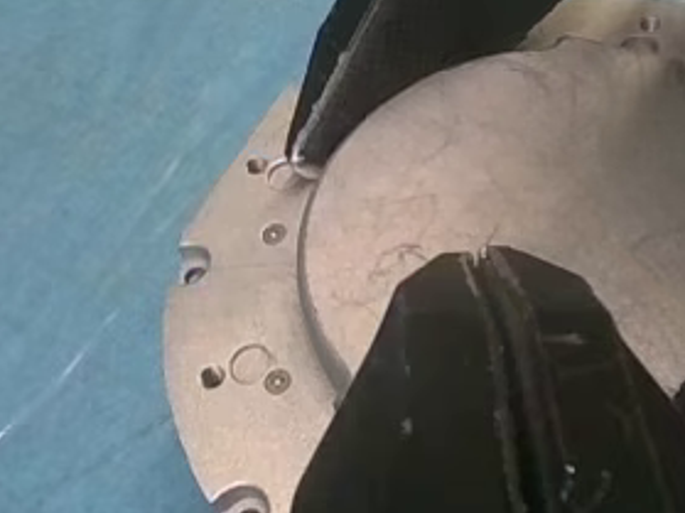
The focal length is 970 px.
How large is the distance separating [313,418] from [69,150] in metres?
0.112

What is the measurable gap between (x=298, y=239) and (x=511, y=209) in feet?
0.086

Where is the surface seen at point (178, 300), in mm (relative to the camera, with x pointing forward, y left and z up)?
(122, 20, -6)

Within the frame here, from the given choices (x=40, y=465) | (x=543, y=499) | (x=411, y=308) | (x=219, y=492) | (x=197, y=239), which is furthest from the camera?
(x=40, y=465)

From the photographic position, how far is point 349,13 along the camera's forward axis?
11.7 cm

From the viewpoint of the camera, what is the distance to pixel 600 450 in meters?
0.065

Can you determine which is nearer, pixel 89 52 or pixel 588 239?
pixel 588 239

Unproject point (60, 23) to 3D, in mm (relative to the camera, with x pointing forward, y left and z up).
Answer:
(226, 67, 55)

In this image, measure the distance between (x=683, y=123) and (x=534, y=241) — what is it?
0.024 meters

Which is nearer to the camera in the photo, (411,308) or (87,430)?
(411,308)

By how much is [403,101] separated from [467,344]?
0.174 feet

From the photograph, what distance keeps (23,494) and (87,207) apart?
5.8 cm

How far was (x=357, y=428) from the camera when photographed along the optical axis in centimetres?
7.0

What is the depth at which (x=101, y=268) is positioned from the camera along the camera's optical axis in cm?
17.9

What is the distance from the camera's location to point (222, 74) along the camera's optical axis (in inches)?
7.94

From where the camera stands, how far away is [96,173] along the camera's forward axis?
19.3 cm

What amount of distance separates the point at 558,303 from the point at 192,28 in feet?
0.497

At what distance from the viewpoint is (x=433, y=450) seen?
2.56 inches

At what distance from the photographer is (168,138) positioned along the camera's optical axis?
0.638 ft

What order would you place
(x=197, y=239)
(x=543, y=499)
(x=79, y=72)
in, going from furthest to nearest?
(x=79, y=72)
(x=197, y=239)
(x=543, y=499)

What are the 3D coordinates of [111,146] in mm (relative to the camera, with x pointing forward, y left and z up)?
(197, 47, 23)

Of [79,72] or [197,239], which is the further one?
[79,72]

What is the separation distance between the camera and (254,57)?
0.664 feet
